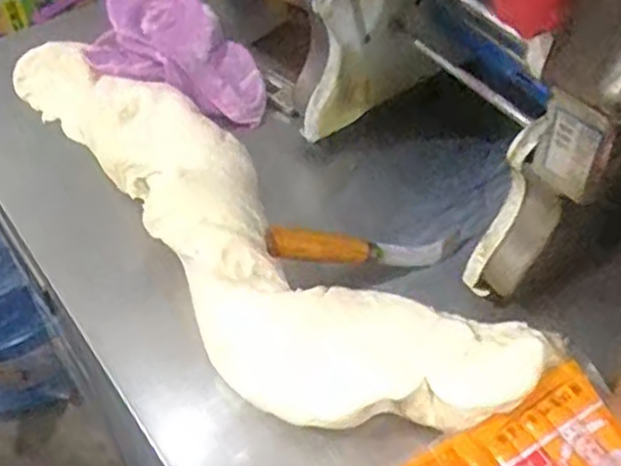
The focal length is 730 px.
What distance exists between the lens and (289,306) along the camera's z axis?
0.550 metres

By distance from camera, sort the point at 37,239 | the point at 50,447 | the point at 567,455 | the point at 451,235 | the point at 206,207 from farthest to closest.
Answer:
the point at 50,447 → the point at 37,239 → the point at 451,235 → the point at 206,207 → the point at 567,455

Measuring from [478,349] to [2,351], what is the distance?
985 millimetres

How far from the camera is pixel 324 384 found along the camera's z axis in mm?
534

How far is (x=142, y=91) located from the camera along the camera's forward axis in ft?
2.334

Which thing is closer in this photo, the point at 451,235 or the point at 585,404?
the point at 585,404

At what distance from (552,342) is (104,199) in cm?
59.5

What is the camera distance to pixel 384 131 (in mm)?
764

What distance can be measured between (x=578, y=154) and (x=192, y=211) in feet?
0.964

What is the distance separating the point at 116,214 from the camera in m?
0.938

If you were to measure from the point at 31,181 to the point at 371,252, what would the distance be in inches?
20.48

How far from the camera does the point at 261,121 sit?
769mm

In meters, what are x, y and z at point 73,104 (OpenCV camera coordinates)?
(-0.242, -0.132, 0.744)

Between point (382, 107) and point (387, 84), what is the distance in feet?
0.108

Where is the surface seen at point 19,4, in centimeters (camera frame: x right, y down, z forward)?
(-44.8, -35.3, 112.2)

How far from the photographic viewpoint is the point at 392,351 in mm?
540

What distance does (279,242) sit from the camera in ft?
1.904

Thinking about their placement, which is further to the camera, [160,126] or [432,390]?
[160,126]

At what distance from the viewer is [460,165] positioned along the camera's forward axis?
740 mm

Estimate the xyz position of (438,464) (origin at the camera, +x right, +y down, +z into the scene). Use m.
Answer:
(0.087, 0.157, 0.499)

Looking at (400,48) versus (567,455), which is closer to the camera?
(567,455)

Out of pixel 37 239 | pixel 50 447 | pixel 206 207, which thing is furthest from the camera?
pixel 50 447

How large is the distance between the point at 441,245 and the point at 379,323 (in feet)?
0.446
